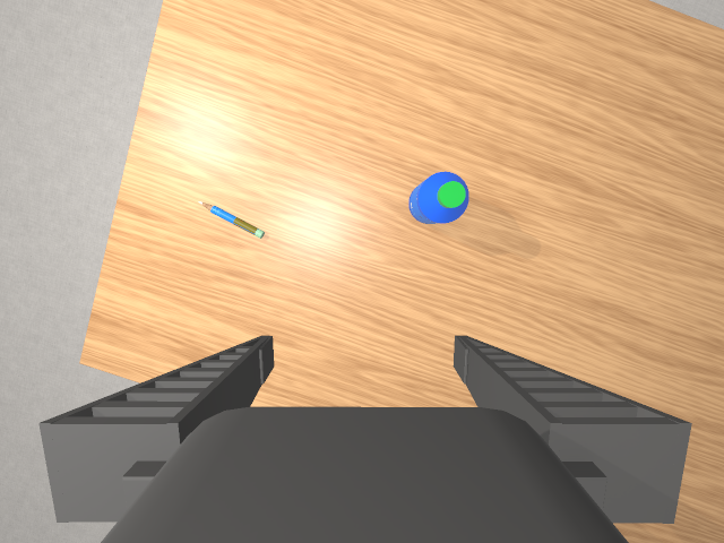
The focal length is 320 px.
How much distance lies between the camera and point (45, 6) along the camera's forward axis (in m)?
1.234

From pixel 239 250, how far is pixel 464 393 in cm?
45.0

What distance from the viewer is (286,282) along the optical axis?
52.1 centimetres

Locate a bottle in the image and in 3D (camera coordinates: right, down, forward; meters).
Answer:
(439, 199), at (0.091, -0.084, 0.370)

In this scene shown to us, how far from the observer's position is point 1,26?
1246 millimetres

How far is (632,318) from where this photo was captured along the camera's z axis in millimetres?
522

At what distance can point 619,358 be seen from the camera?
53.2 centimetres

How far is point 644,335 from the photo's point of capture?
52.6 centimetres

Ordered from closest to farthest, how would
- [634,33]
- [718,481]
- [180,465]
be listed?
[180,465] < [634,33] < [718,481]

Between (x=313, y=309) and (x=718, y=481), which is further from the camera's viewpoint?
(x=718, y=481)

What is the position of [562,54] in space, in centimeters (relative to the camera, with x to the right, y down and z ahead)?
(29.7, -32.1, 46.7)

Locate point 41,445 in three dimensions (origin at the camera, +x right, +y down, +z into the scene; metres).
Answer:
(-1.527, 0.827, 1.503)

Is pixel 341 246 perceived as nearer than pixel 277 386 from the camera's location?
Yes

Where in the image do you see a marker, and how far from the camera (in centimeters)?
(234, 220), 49.5 centimeters

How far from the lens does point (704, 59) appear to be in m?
0.465

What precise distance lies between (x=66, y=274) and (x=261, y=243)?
4.697 ft

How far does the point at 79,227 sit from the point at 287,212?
4.550 ft

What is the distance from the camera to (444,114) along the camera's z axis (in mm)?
481

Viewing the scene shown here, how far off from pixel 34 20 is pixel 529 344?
2.050 m
